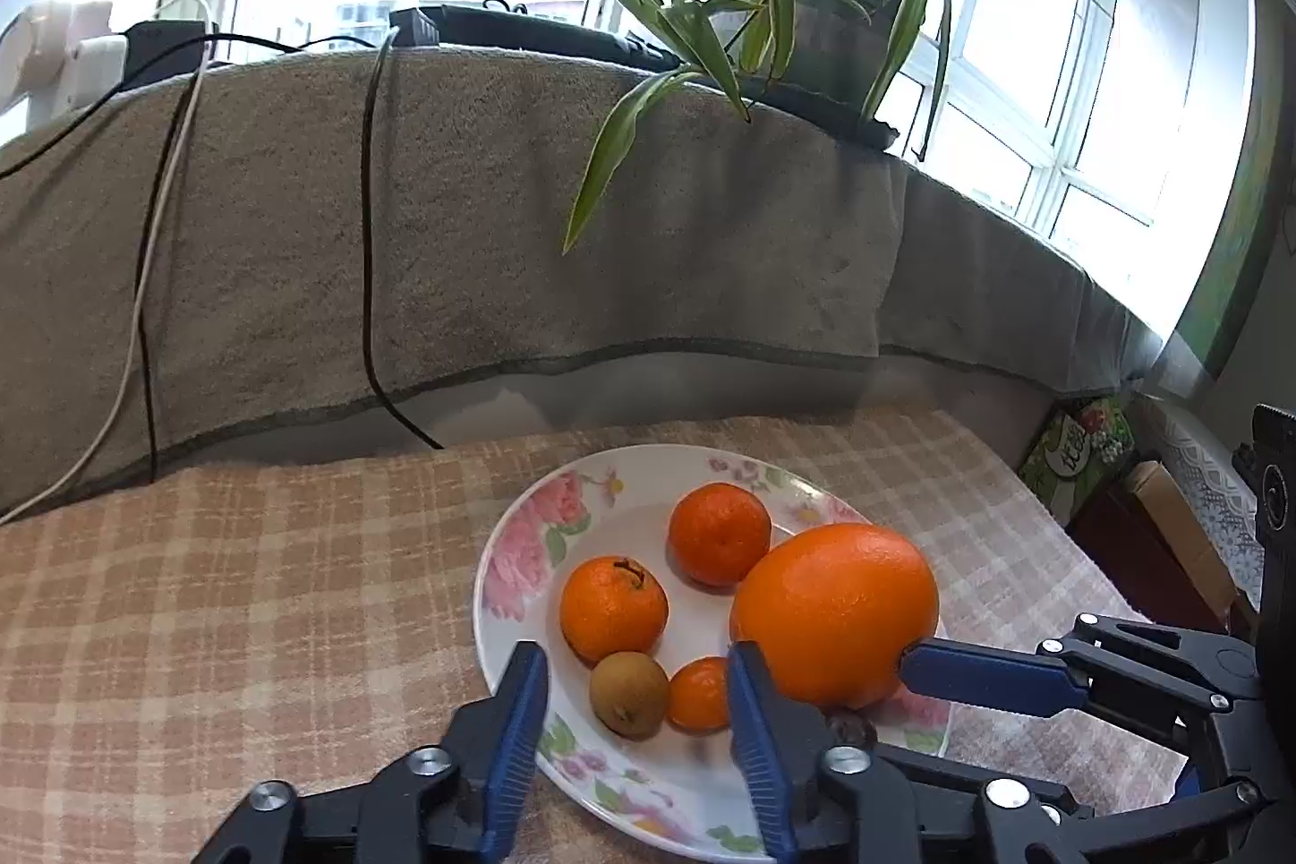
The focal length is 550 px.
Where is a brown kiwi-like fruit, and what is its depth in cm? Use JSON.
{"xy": [628, 694], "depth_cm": 15.8}
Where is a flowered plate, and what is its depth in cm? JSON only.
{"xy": [519, 546], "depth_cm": 19.1}
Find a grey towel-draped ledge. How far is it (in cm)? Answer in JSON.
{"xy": [468, 233], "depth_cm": 22.1}
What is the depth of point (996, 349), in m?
0.442
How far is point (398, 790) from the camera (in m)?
0.069
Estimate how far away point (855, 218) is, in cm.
27.6
